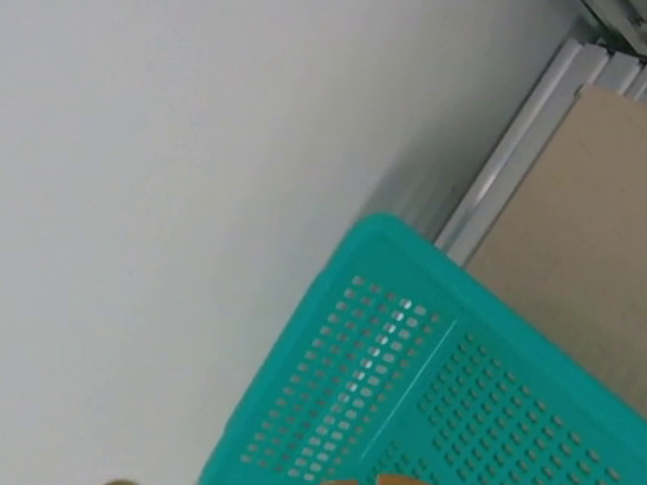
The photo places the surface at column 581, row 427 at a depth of three hundred forty-nine millimetres.
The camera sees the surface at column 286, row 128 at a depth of four hundred sixty-three millimetres.
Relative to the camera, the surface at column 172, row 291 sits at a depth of four hundred eighty-five millimetres.
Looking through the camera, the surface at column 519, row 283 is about four hundred twenty-two millimetres away.
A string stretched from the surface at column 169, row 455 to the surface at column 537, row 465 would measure three hundred forty millimetres.
